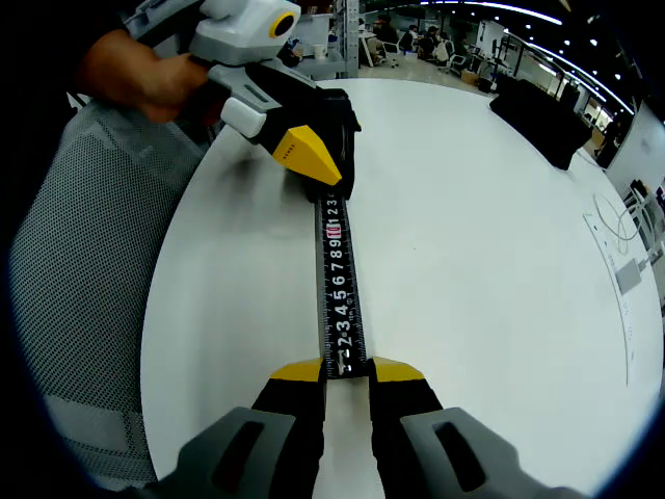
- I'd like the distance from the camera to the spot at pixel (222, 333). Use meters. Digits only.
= 0.13
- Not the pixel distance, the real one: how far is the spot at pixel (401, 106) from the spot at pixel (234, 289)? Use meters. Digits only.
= 0.36
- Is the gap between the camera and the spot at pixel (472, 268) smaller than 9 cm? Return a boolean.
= False
